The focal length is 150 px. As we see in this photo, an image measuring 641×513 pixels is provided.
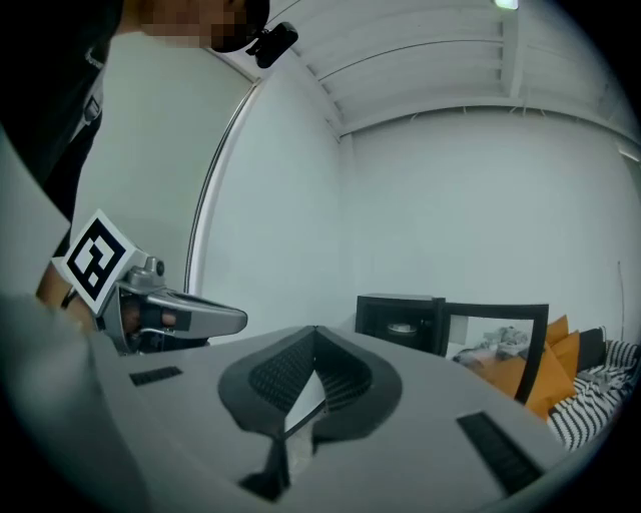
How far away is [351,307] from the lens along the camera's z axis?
3.862 feet

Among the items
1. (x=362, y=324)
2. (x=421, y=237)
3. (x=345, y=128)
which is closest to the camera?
(x=362, y=324)

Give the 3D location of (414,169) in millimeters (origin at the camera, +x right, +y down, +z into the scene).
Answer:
(817, -735, 1095)

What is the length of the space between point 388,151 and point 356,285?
1.313 meters

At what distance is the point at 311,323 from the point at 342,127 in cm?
194.2

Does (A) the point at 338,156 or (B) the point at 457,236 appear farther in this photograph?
(A) the point at 338,156

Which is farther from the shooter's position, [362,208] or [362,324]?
[362,208]

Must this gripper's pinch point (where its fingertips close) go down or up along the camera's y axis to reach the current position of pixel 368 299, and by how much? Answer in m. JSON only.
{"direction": "down", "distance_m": 0.155}

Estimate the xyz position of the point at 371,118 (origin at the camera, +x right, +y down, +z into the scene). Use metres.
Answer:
(0.531, -1.418, 1.226)

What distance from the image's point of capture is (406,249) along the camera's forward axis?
3.478 feet

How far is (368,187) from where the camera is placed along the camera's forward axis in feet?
4.276

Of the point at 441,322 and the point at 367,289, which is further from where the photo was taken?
the point at 367,289

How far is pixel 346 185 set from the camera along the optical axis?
1.379m

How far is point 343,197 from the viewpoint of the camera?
137.7cm

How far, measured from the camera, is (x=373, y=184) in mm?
1280

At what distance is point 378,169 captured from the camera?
1.276 m

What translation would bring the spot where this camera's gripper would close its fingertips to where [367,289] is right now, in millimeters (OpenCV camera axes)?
(383, 229, 1065)

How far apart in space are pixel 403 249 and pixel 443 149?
1.005 m

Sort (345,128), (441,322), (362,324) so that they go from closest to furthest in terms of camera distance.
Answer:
(441,322) → (362,324) → (345,128)

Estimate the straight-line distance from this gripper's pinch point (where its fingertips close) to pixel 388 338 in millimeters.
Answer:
785

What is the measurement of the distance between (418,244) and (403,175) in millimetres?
633

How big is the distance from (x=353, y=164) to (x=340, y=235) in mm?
767

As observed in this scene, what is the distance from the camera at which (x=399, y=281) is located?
1.051 metres

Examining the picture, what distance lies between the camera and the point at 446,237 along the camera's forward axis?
35.83 inches

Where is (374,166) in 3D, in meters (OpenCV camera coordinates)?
(0.520, -0.846, 1.301)

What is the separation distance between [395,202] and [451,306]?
3.172 ft
